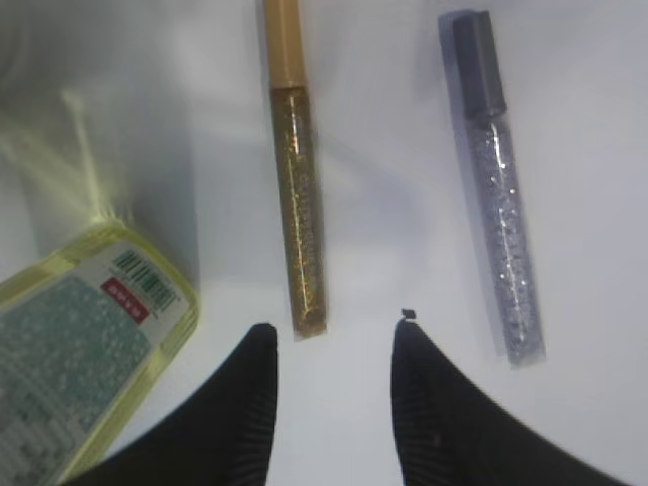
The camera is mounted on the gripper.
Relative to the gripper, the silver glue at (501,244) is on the right.
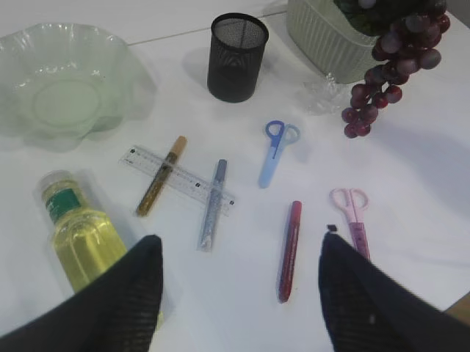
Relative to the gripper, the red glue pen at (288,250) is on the right.
